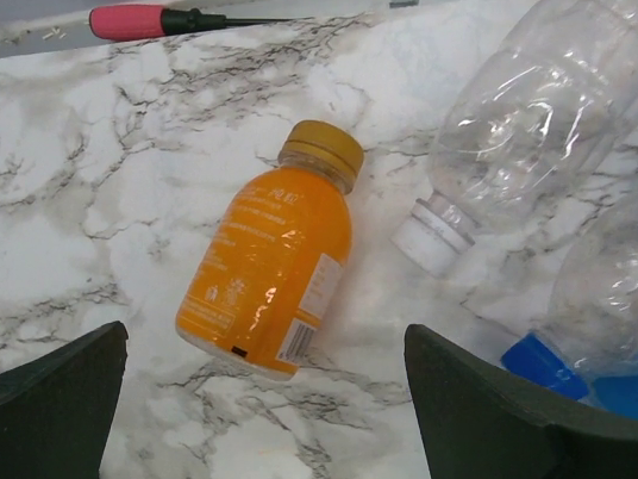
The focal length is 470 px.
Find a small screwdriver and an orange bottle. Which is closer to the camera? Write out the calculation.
Small screwdriver: pixel (119, 23), depth ≈ 30.7 cm
Orange bottle: pixel (262, 288), depth ≈ 19.7 cm
Depths: 19.7 < 30.7
Closer: orange bottle
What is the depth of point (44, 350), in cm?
30.5
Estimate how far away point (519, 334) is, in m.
0.219
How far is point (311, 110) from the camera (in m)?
0.263
